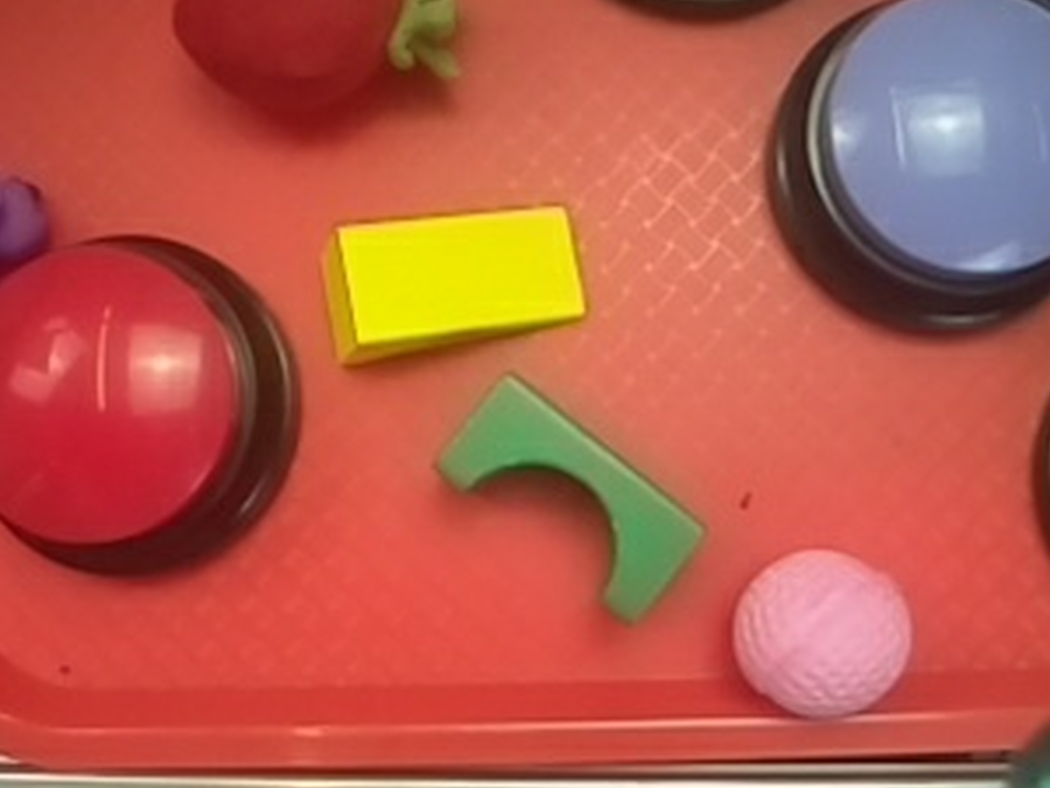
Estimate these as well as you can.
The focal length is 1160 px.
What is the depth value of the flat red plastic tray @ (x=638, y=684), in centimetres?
That's 29.2 cm.
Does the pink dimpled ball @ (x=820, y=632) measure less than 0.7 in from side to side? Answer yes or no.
no
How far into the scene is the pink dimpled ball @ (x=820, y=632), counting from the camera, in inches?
The depth is 10.9 in.
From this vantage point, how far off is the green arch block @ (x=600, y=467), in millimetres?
283 mm from the camera.
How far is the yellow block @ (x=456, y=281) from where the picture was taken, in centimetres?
28.9 cm.
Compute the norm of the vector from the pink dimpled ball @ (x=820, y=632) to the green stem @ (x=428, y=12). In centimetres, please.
They're about 17.9 cm apart.
